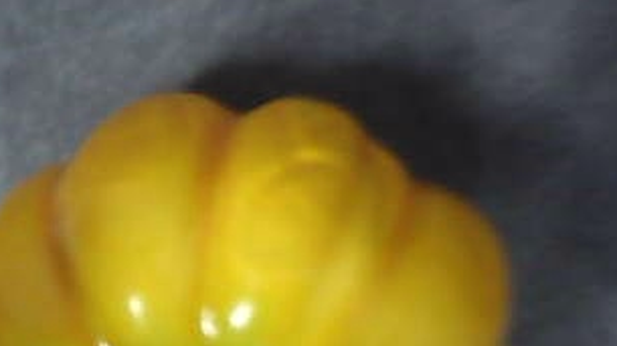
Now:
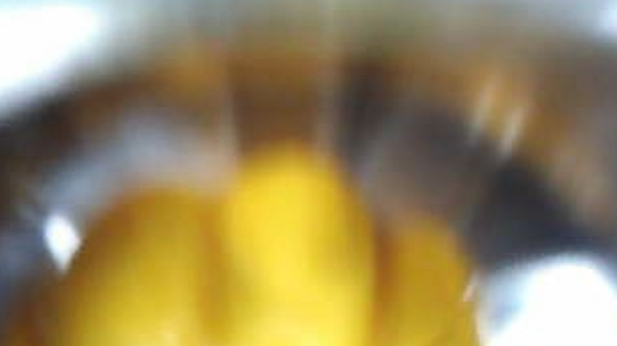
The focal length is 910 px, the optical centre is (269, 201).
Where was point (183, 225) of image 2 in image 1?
moved
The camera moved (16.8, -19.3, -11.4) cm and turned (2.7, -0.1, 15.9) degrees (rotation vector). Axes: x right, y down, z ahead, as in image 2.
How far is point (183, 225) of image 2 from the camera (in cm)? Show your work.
Match in image 1: it moved, so can't triangulate
Depth ≈ 11.8 cm
